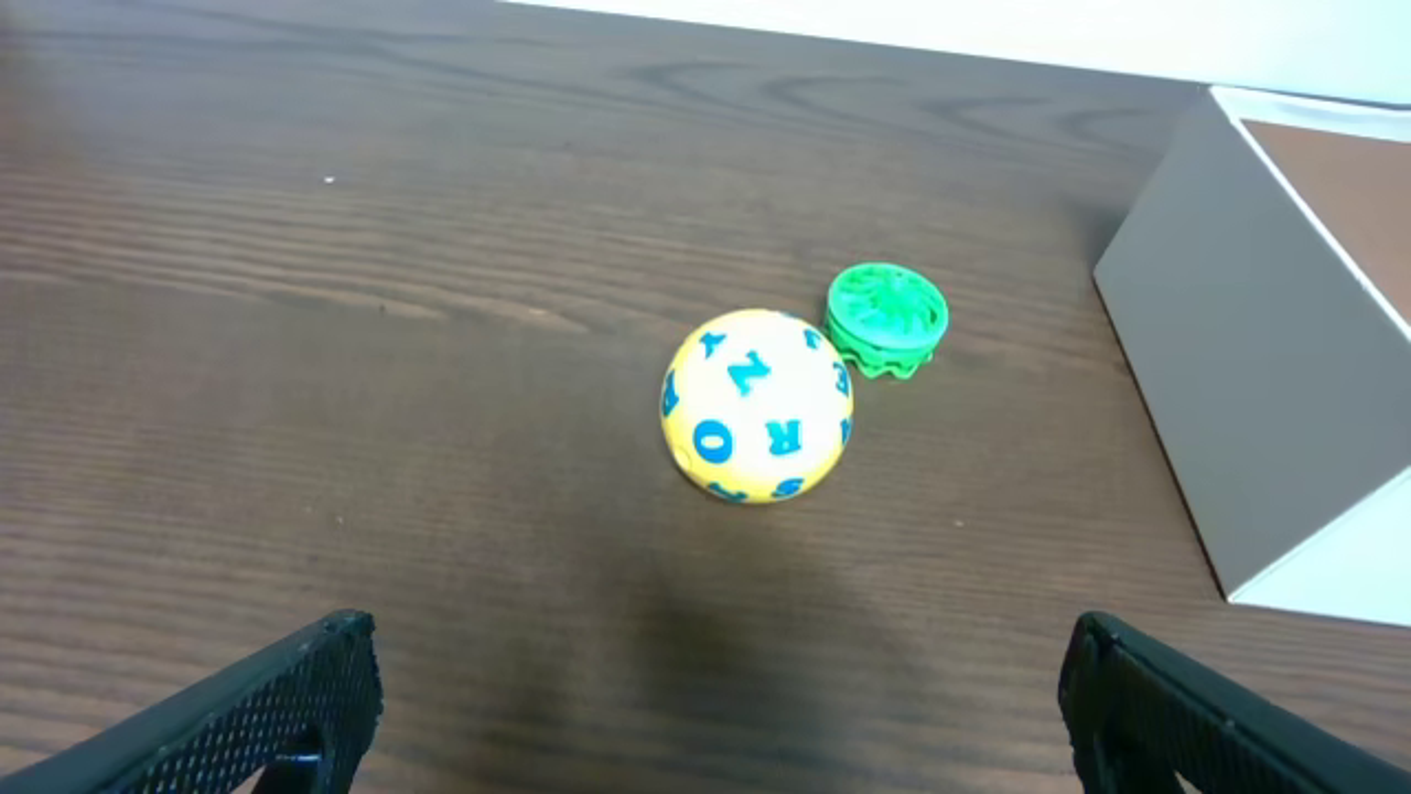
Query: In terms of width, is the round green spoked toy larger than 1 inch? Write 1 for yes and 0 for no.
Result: 1
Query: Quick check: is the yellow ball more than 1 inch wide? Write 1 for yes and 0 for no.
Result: 1
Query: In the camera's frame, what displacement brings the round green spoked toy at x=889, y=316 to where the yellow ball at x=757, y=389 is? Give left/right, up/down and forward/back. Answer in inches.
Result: left: 2.4 inches, then down: 1.3 inches, then back: 3.4 inches
